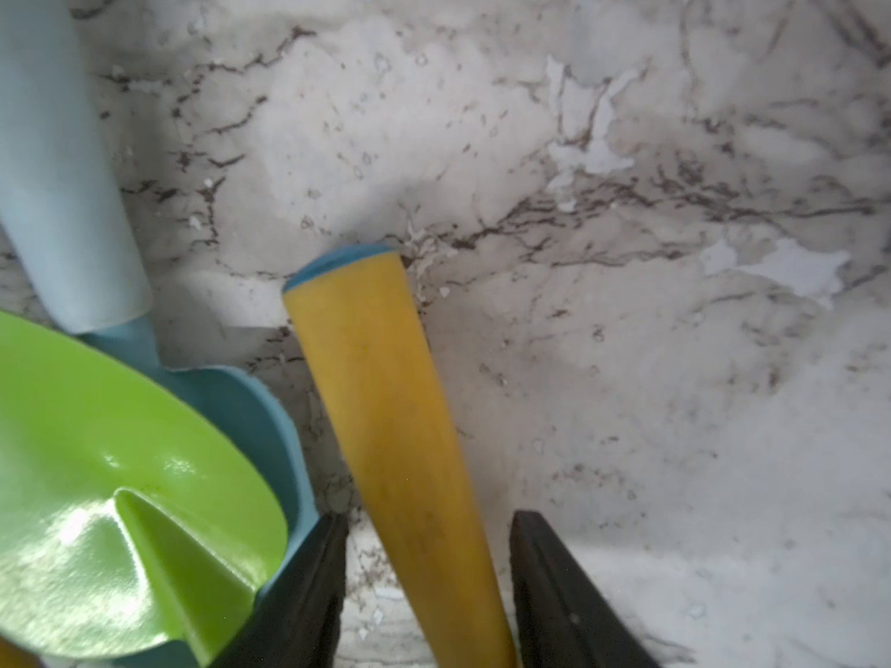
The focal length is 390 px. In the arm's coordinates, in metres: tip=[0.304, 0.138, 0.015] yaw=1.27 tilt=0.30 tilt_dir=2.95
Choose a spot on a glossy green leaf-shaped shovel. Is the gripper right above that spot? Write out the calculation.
Glossy green leaf-shaped shovel: at (75, 505)
Spot straight below the gripper: (422, 510)
Error right in the image ≈ -0.082 m
Error up in the image ≈ 0.009 m
Image right, in the arm's axes = (cos(yaw), sin(yaw)) = (cos(1.27), sin(1.27)) = (0.296, 0.955)
Image up, in the arm's axes = (-sin(yaw), cos(yaw)) = (-0.955, 0.296)
Move = error right * image right + error up * image up = -0.082 * (0.296, 0.955) + 0.009 * (-0.955, 0.296) = (-0.033, -0.076) m
Goal = tip + move = (0.304, 0.138) + (-0.033, -0.076) = (0.271, 0.062) m
Length of the move = sqrt((-0.033)^2 + (-0.076)^2) = 0.083 m
Lined up (within 0.02 m)? 0.083 >= 0.02, so no
